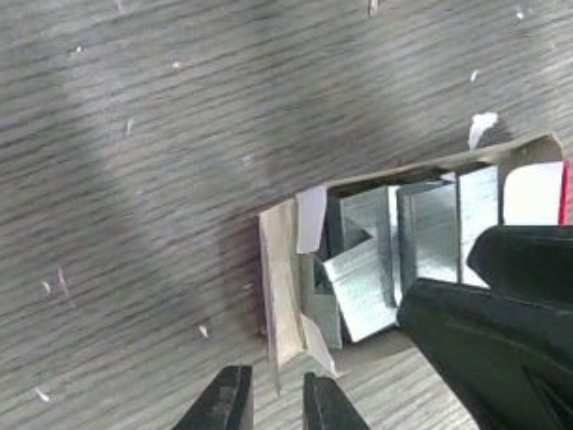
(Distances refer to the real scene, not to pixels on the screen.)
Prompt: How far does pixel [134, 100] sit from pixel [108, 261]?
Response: Estimated: 30 millimetres.

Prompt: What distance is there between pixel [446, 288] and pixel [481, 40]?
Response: Just about 62 millimetres.

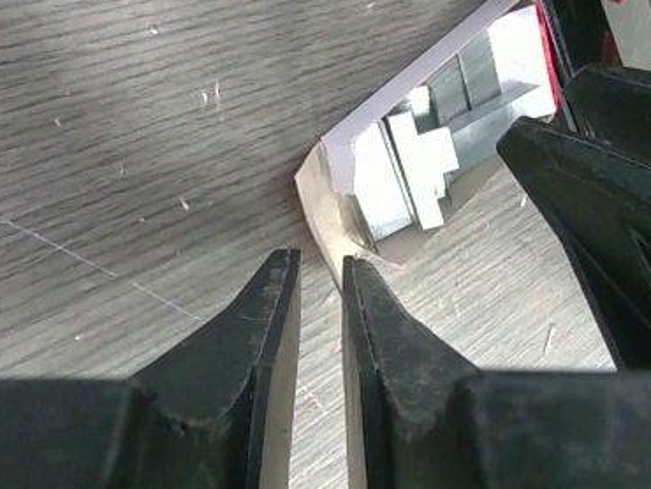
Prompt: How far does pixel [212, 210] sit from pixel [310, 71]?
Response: Estimated: 37 millimetres.

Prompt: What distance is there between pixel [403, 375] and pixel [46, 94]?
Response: Just about 76 millimetres.

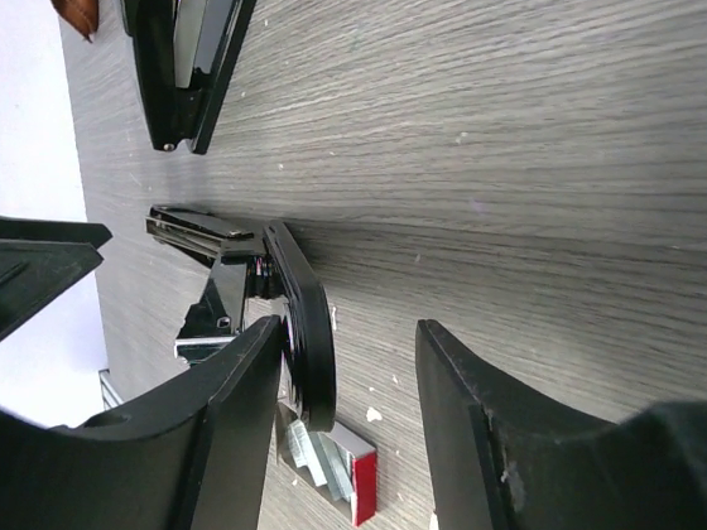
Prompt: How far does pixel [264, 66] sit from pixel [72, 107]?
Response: Estimated: 491 millimetres.

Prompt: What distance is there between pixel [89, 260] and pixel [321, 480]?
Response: Just about 176 millimetres.

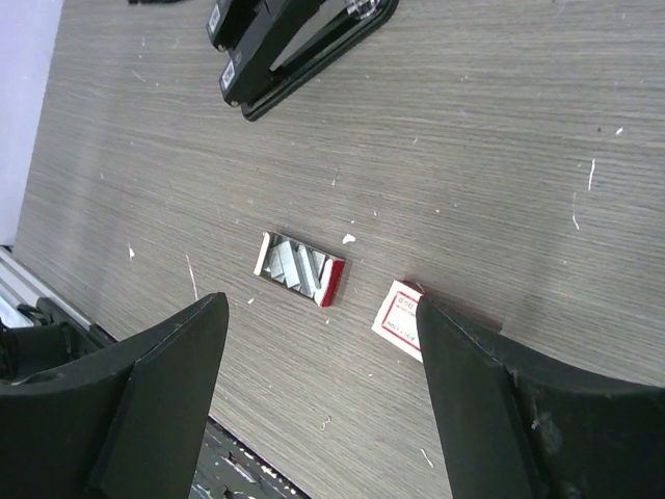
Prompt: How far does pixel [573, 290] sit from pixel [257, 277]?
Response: Estimated: 230 millimetres.

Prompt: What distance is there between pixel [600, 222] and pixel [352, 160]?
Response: Just about 161 millimetres.

